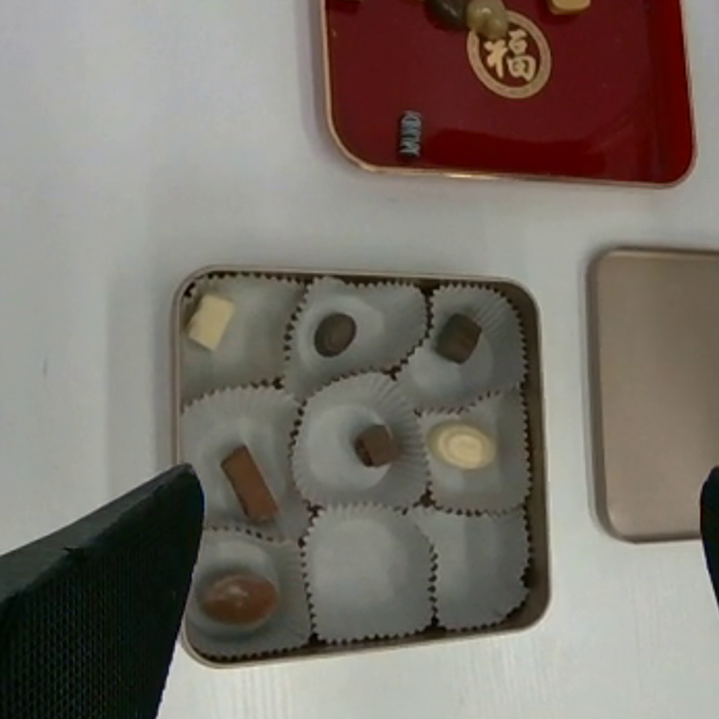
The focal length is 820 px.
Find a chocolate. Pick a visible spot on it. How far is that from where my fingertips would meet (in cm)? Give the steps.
Where the fingertips would meet: at (450, 486), depth ≈ 14.9 cm
Chocolate: at (246, 480), depth ≈ 40.5 cm
Ahead = object depth - fingertip depth = 40.5 - 14.9 = 25.6 cm
Right of the fingertips ≈ -10.6 cm
Down from the fingertips ≈ 2.9 cm
Straight-line distance = sqrt(ahead^2 + right^2 + down^2) = sqrt(25.6^2 + (-10.6)^2 + 2.9^2) = 27.9 cm
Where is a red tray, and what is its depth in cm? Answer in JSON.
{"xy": [607, 119], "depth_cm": 52.0}
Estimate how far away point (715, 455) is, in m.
0.531
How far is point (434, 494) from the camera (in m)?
0.430
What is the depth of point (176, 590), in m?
0.135
